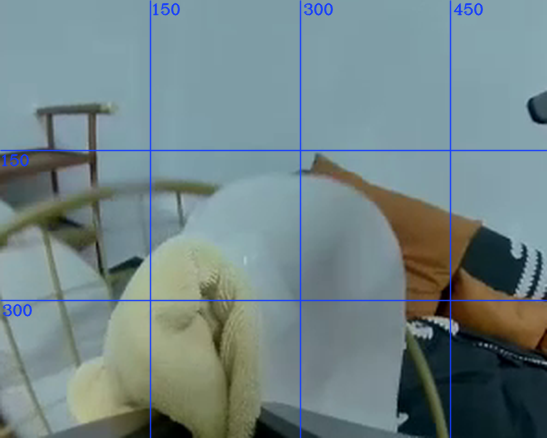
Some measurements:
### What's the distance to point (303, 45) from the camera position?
92.3 centimeters.

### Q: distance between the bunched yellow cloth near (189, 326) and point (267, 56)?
108.6 centimeters.

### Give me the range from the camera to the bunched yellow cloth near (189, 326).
8.1 centimeters.

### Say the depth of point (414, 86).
86.1 centimeters.

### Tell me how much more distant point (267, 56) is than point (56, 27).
32.2 centimeters.

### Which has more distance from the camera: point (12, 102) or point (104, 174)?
Point (104, 174).

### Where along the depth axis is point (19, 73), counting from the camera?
58.4 centimeters.

